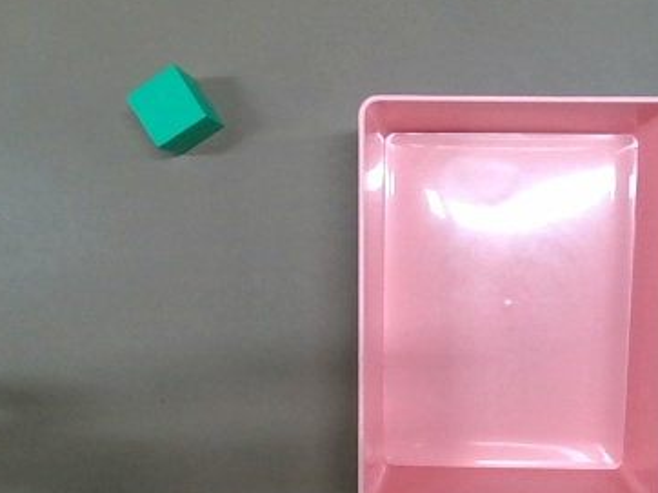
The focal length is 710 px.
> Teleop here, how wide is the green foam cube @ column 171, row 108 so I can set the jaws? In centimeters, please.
about 5.6 cm
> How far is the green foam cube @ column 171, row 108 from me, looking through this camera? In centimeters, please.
about 56.8 cm
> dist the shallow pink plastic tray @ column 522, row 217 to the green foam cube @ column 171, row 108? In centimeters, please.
about 30.6 cm
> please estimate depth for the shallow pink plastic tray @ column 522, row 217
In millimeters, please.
about 616 mm
